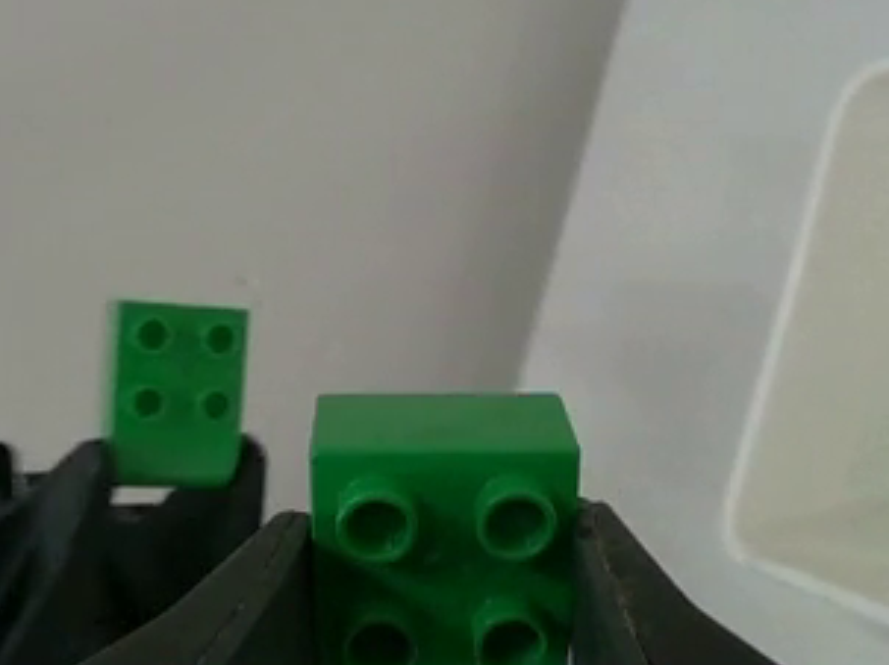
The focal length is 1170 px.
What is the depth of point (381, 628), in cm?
13.7
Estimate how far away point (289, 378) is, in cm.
72.4
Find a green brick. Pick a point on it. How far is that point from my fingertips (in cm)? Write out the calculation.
Where the fingertips would meet: pixel (447, 532), depth ~ 14.9 cm
Green brick: pixel (445, 492), depth ~ 13.2 cm
Forward = object depth - fingertip depth = 13.2 - 14.9 = -1.7 cm
Right of the fingertips ~ 0.0 cm
Down from the fingertips ~ -0.7 cm
Distance = sqrt(forward**2 + right**2 + down**2) = sqrt((-1.7)**2 + 0.0**2 + (-0.7)**2) = 1.8 cm
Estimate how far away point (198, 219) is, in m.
0.688
